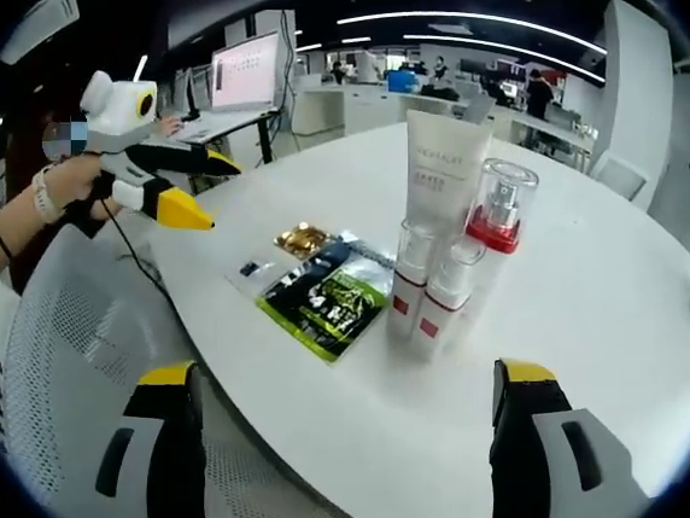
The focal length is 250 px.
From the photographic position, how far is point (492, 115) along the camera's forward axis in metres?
1.69

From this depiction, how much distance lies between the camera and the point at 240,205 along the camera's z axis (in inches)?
17.61

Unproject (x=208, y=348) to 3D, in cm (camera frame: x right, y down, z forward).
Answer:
(-14.1, 9.3, 22.6)

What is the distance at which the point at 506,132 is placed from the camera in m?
1.71

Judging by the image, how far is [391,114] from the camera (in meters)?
2.35

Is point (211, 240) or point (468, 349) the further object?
point (211, 240)

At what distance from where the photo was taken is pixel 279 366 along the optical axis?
21.5cm

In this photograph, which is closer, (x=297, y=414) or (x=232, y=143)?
(x=297, y=414)

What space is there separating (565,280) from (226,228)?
536 millimetres

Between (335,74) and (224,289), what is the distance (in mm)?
4093

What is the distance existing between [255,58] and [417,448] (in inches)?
34.50

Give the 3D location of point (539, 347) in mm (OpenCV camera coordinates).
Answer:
(207, 96, 202)

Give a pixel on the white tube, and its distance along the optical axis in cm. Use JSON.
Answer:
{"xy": [442, 179], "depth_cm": 15.9}

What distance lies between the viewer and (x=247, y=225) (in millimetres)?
395

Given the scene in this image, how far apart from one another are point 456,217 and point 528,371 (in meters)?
0.12

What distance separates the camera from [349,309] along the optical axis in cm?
26.0

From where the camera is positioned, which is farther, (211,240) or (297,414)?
(211,240)

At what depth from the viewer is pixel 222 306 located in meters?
0.27
